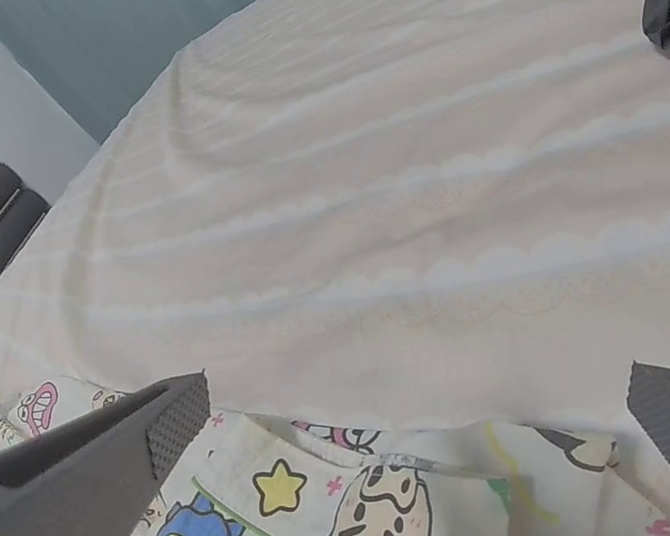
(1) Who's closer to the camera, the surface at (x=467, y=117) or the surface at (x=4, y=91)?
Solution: the surface at (x=467, y=117)
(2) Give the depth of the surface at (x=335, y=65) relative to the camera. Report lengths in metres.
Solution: about 0.468 metres
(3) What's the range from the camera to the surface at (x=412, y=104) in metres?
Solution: about 0.326 metres
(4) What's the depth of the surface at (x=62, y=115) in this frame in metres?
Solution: about 2.211 metres
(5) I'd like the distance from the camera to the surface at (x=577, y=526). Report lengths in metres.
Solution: about 0.111 metres
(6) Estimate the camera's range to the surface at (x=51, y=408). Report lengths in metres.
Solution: about 0.348 metres
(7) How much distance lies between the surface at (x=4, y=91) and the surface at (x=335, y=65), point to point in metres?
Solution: about 2.356 metres
